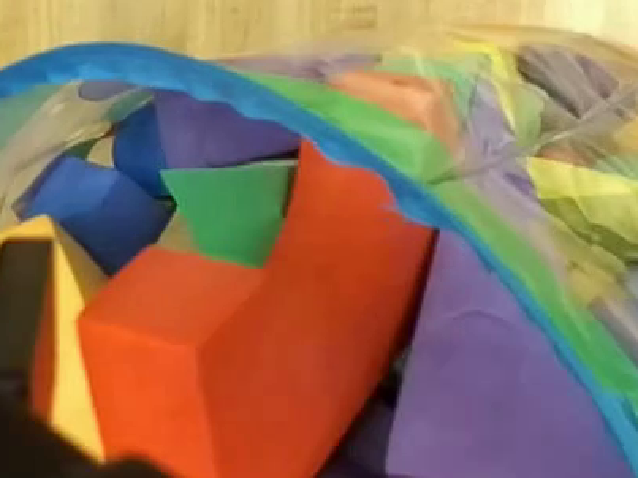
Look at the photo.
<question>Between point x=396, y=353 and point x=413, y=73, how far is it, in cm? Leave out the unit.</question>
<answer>8.6</answer>
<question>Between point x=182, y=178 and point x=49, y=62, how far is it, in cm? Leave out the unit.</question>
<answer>8.4</answer>
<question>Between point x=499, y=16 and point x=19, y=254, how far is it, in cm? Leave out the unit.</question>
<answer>44.0</answer>
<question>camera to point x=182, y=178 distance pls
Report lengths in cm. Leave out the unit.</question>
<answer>38.7</answer>
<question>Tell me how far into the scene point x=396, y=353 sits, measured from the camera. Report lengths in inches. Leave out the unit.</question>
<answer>14.4</answer>
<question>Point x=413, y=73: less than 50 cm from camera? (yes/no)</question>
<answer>Yes</answer>
